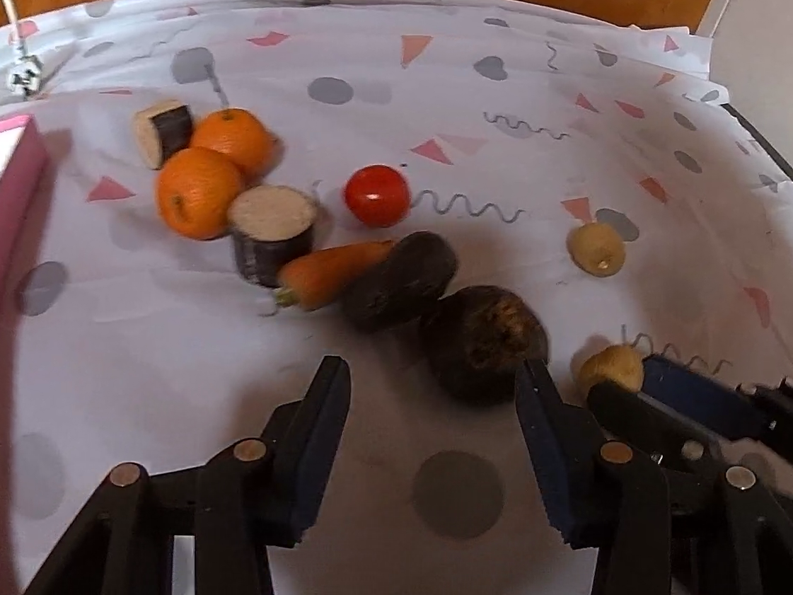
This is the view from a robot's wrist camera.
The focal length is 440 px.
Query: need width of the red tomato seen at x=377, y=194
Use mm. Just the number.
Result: 30
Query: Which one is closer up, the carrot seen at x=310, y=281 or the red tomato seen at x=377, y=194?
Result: carrot
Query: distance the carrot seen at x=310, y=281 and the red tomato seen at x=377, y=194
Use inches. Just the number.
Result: 2.2
